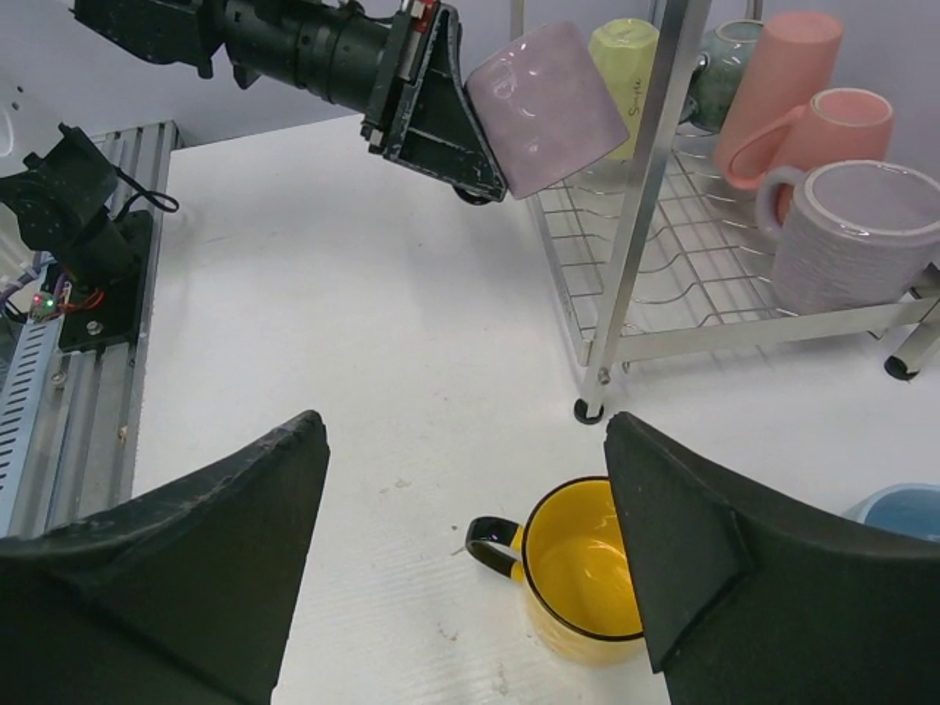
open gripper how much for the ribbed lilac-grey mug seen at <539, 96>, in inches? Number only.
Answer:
3.2
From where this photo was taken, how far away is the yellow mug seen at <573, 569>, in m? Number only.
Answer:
0.377
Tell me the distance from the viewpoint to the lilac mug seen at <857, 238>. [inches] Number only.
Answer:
14.7
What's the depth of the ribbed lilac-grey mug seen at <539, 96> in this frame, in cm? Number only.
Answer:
35.4
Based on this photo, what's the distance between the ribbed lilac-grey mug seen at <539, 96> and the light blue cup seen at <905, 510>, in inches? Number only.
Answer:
12.8
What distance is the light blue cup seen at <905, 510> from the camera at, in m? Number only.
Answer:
0.324
